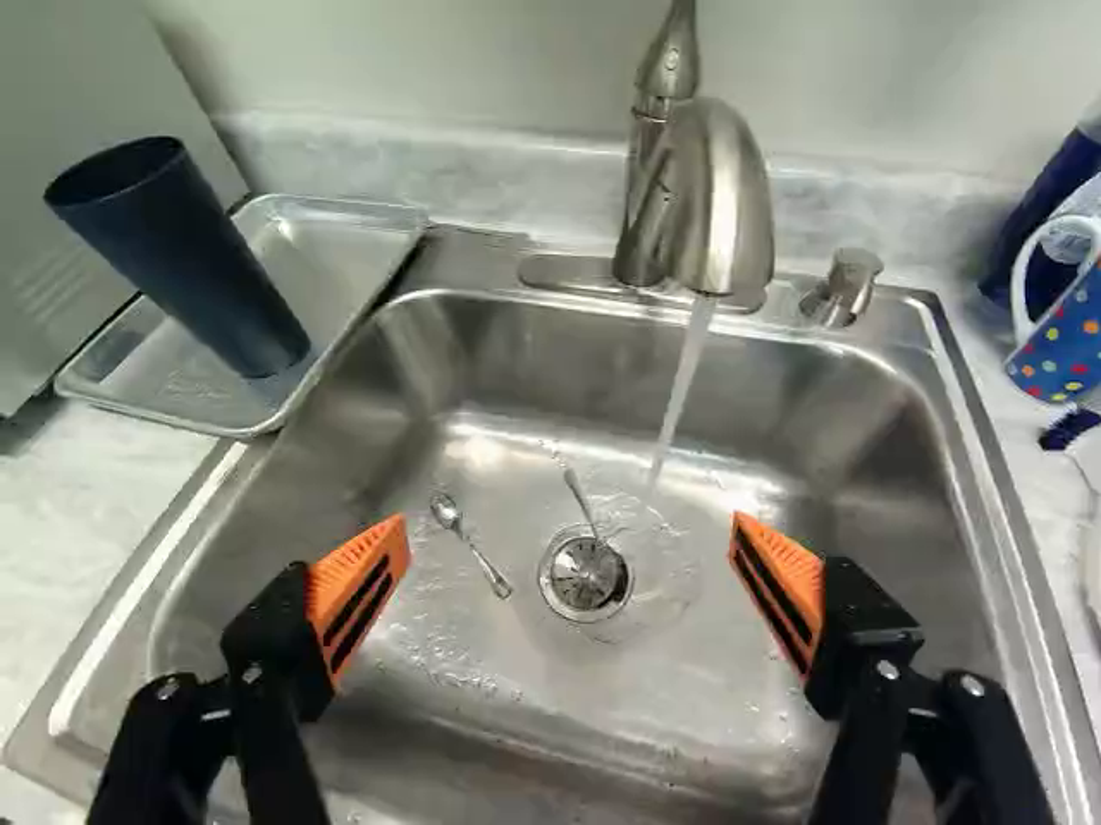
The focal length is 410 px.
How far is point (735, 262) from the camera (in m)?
0.175
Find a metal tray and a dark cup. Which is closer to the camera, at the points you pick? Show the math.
Metal tray: at (331, 253), depth ≈ 47.6 cm
Dark cup: at (135, 198), depth ≈ 23.6 cm
Comparison: 23.6 < 47.6
Answer: dark cup
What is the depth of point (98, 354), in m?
0.362
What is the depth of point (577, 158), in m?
0.424
